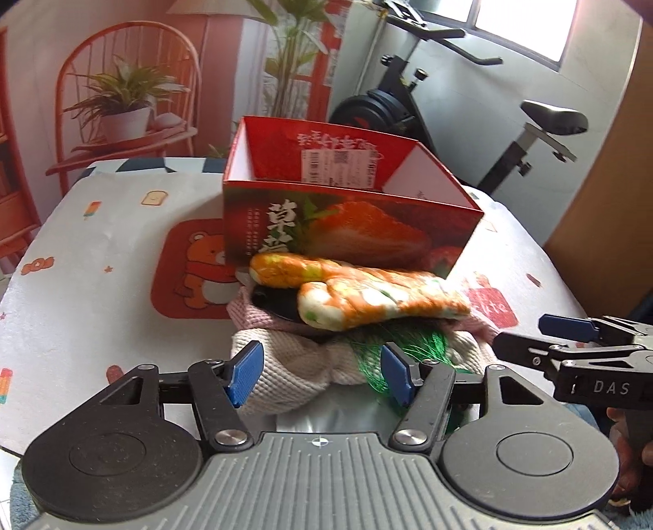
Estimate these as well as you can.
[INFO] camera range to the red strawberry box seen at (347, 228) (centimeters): 33.0
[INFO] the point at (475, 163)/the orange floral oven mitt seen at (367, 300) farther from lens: point at (475, 163)
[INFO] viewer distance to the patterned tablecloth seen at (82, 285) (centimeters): 30.1
